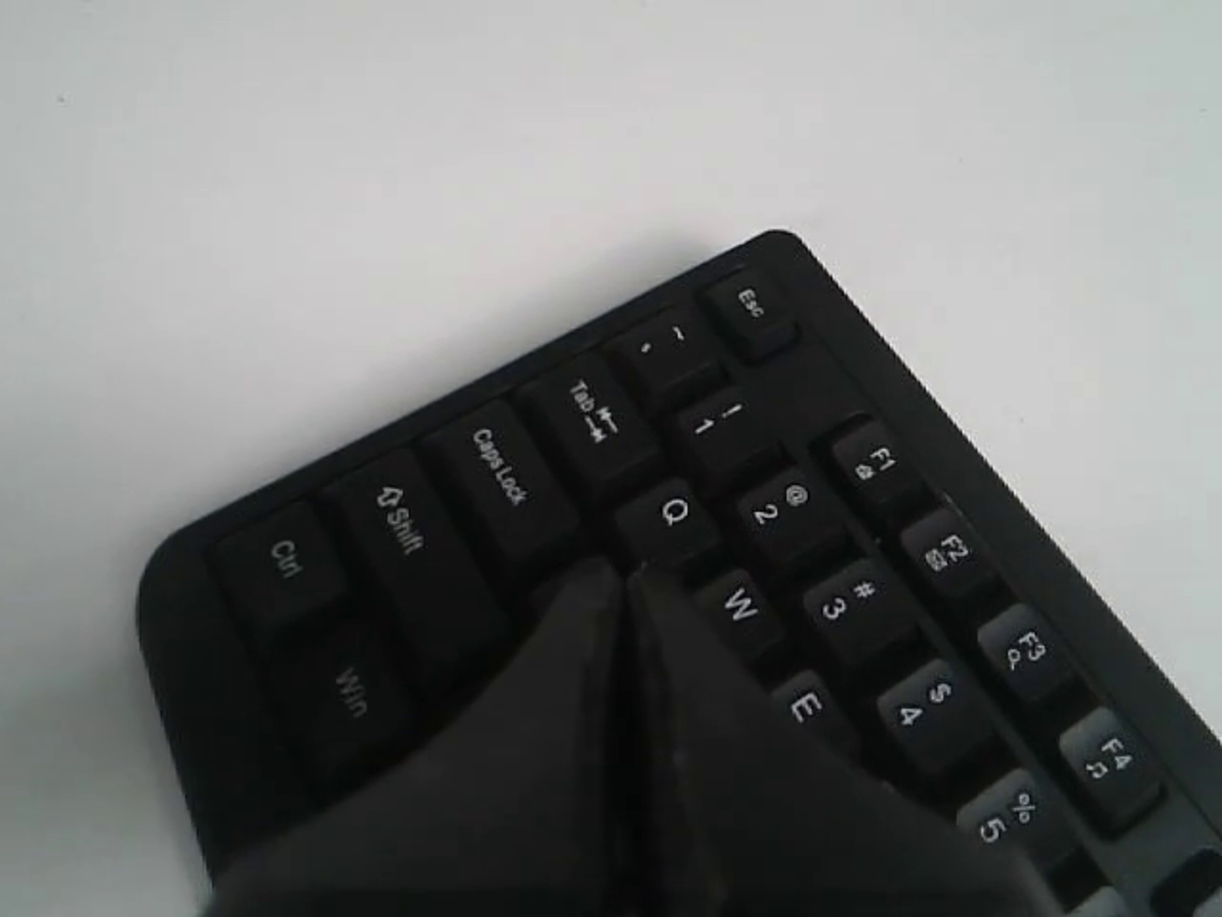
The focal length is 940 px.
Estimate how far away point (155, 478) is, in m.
0.18
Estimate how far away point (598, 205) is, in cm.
21.4
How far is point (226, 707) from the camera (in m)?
0.15
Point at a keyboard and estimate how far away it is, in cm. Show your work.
Pixel: (728, 430)
Edge pixels: (170, 537), (1086, 581)
Span in the image = √((1086 - 170)² + (581 - 537)²) = 917 px
Actual span ≈ 15.4 cm
Depth = focal length × actual span / span in the image = 940 × 15.4 / 917 = 15.8 cm
